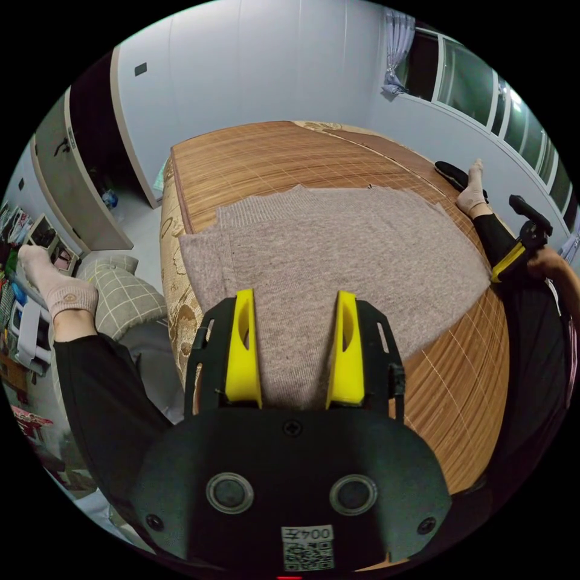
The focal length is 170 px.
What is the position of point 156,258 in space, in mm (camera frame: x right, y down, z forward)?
(-1038, -284, 1050)

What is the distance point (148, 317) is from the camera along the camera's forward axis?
0.858 feet

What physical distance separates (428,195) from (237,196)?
609mm

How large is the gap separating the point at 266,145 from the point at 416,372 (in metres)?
0.826

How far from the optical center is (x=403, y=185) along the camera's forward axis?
411 mm

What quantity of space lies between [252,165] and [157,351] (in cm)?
56.2

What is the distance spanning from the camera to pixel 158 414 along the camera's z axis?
0.140 meters

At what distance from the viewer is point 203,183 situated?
34.2 centimetres

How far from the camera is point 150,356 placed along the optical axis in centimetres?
32.0

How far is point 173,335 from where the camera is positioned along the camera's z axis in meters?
0.210

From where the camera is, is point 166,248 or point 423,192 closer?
point 166,248

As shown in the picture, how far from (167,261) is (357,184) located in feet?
1.519

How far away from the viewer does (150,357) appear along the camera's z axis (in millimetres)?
323

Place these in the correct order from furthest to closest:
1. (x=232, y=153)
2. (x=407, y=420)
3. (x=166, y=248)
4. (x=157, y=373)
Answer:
1. (x=232, y=153)
2. (x=157, y=373)
3. (x=166, y=248)
4. (x=407, y=420)

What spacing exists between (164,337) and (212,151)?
70.6 centimetres

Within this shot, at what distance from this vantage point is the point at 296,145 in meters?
0.533

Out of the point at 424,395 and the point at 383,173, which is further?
the point at 383,173

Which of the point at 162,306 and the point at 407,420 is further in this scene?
the point at 162,306

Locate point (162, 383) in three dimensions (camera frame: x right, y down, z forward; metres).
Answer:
(-0.385, 0.264, 0.379)

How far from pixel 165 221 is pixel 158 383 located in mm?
438

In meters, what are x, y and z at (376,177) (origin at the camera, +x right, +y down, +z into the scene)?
(0.260, -0.363, 0.412)

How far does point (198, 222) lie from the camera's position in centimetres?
26.3

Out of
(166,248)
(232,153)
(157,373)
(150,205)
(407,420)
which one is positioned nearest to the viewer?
(407,420)
